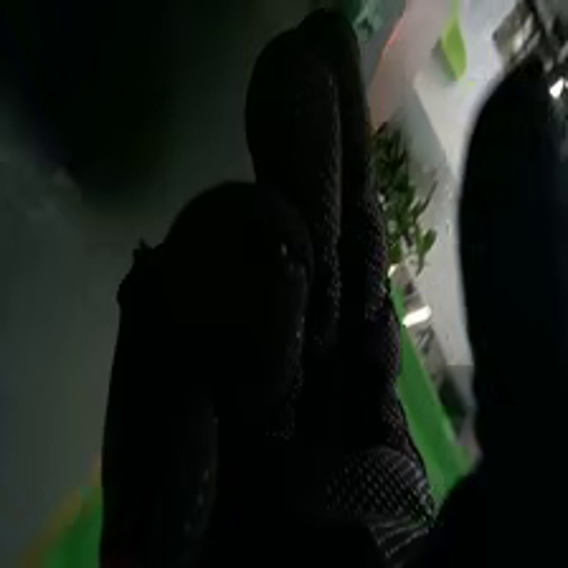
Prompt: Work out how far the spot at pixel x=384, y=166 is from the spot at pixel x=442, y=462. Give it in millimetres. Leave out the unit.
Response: 1660

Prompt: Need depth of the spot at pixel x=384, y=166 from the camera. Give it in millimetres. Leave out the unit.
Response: 2624

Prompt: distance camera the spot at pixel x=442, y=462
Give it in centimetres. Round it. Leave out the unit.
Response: 138

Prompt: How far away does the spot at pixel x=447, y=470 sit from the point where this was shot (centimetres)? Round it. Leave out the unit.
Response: 138

